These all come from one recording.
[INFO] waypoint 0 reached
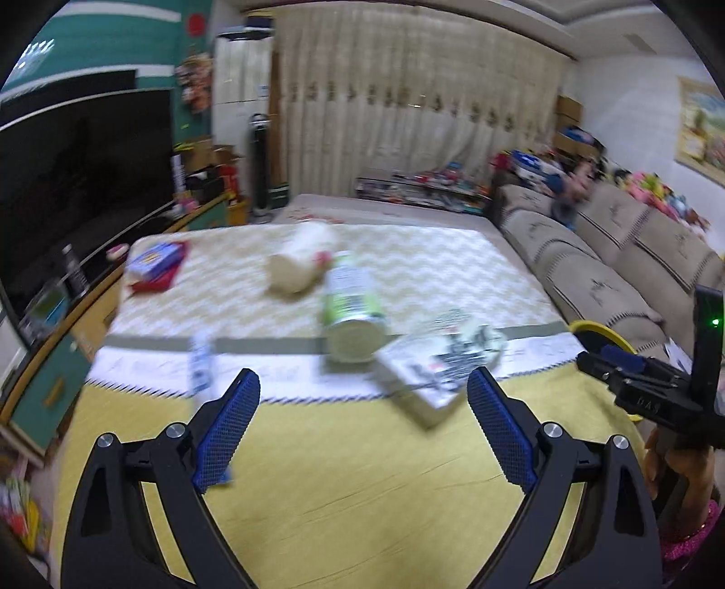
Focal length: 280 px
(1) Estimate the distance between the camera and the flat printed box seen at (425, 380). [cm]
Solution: Roughly 20.1 centimeters
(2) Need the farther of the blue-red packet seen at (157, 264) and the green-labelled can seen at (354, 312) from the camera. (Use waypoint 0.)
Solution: The blue-red packet
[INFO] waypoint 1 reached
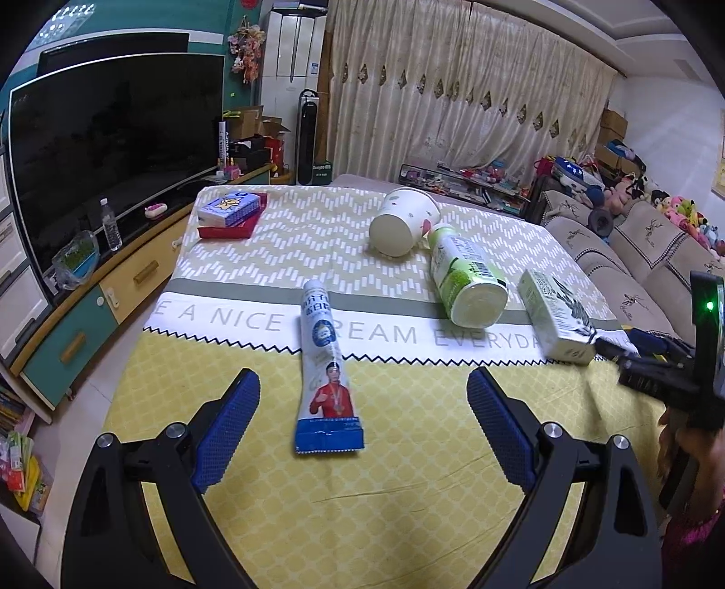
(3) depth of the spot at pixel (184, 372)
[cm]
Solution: Roughly 16.8 centimeters
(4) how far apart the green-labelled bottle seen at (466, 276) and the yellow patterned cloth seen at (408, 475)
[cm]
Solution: Roughly 15.2 centimeters
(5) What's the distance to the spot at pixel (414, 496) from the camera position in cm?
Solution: Roughly 12.9 centimeters
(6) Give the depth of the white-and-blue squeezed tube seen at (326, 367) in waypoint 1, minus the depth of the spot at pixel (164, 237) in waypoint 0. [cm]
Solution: -20.2 centimeters
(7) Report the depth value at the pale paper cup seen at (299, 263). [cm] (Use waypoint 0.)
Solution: Roughly 29.1 centimeters
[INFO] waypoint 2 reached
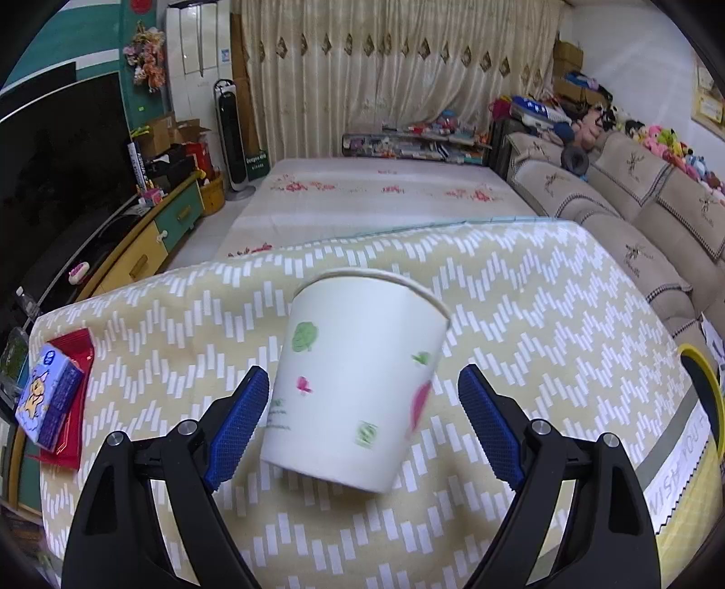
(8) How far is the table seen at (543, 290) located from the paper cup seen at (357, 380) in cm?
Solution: Roughly 18.5 centimeters
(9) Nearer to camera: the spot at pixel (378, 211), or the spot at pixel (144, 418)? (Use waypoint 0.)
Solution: The spot at pixel (144, 418)
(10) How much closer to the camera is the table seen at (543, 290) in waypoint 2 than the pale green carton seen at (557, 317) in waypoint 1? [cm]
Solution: 3.1 centimeters
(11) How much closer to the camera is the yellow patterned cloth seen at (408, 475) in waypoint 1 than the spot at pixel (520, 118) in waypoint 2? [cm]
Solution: 141.6 centimeters
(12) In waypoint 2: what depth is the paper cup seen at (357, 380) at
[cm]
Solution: Roughly 8.9 centimeters
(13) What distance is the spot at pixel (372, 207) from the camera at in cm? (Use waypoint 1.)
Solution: Roughly 39.1 centimeters
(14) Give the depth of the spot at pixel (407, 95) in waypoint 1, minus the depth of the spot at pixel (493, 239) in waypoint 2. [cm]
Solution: 191.2 centimeters
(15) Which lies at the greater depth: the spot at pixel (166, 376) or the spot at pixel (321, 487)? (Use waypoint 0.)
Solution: The spot at pixel (166, 376)
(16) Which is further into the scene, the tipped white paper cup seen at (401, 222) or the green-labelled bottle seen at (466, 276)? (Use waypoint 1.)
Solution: The tipped white paper cup
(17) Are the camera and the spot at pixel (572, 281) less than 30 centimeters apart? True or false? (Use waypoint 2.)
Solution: True
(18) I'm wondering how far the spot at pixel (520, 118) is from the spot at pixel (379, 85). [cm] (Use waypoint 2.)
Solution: Roughly 123.2 centimeters
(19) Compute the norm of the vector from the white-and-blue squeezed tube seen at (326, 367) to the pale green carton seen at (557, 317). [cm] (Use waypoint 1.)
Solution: Roughly 22.3 centimeters
